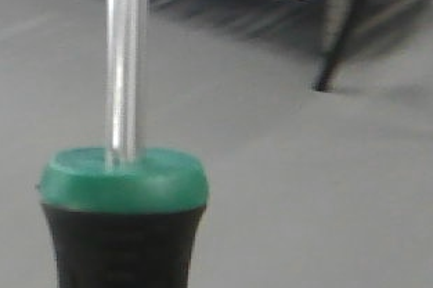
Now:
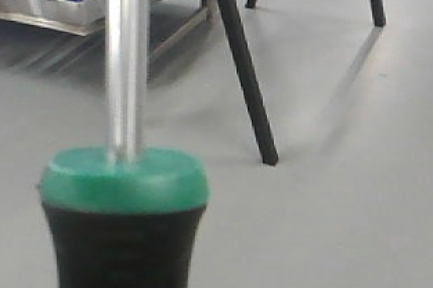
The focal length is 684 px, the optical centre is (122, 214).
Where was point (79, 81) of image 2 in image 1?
[282, 46]
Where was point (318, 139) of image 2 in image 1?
out of view
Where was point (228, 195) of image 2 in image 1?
out of view
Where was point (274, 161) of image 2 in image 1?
out of view
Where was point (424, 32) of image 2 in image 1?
out of view
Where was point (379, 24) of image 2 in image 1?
out of view
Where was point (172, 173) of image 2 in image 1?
moved
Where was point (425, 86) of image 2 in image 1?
out of view
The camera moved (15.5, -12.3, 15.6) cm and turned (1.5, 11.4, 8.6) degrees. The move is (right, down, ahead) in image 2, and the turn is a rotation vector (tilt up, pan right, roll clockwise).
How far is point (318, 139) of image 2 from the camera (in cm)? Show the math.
Same point in image 1: out of view, so can't triangulate
Depth ≈ 209.7 cm
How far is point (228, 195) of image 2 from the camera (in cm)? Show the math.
Same point in image 1: out of view, so can't triangulate
Depth ≈ 192.0 cm
